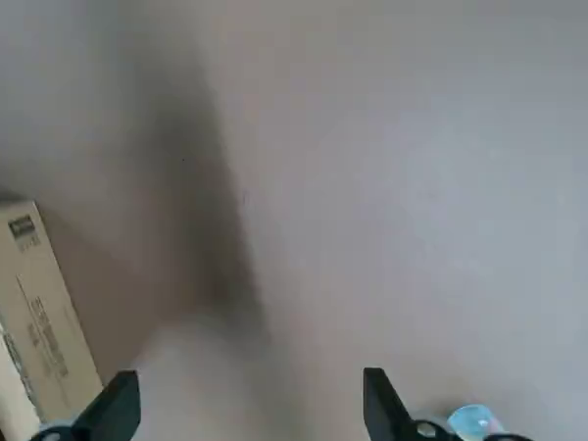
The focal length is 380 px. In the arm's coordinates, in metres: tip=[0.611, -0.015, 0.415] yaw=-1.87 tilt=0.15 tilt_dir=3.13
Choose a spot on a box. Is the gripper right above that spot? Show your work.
Box: pixel (24, 350)
Going straight down, the gripper lands at: (258, 203)
Error right in the picture: about -0.281 m
Error up in the picture: about -0.150 m
Picture right, in the arm's axes = (cos(yaw), sin(yaw)) = (cos(-1.87), sin(-1.87)) = (-0.295, -0.956)
Picture up, in the arm's axes = (-sin(yaw), cos(yaw)) = (0.956, -0.295)
Move = error right * picture right + error up * picture up = -0.281 * (-0.295, -0.956) + (-0.150) * (0.956, -0.295) = (-0.061, 0.313) m
Target = tip + move = (0.611, -0.015) + (-0.061, 0.313) = (0.550, 0.298) m
Length of the move = sqrt((-0.061)^2 + 0.313^2) = 0.319 m
Lined up (within 0.02 m)? 0.319 >= 0.02, so no
